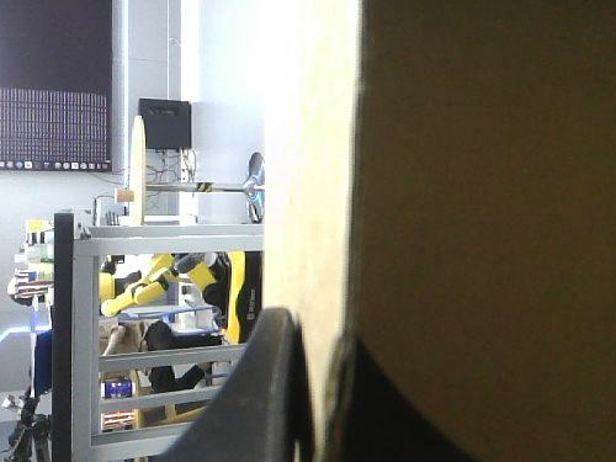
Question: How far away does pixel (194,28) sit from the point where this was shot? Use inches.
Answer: 161.0

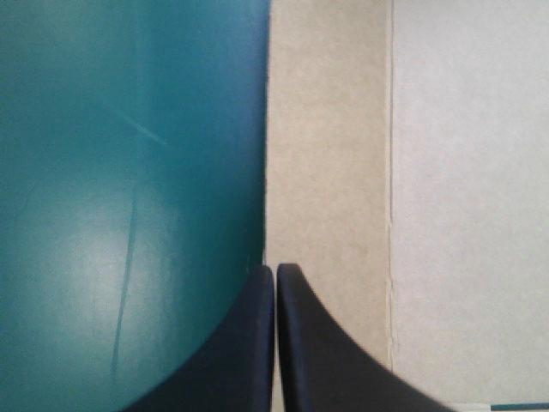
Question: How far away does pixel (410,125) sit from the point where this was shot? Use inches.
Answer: 10.2

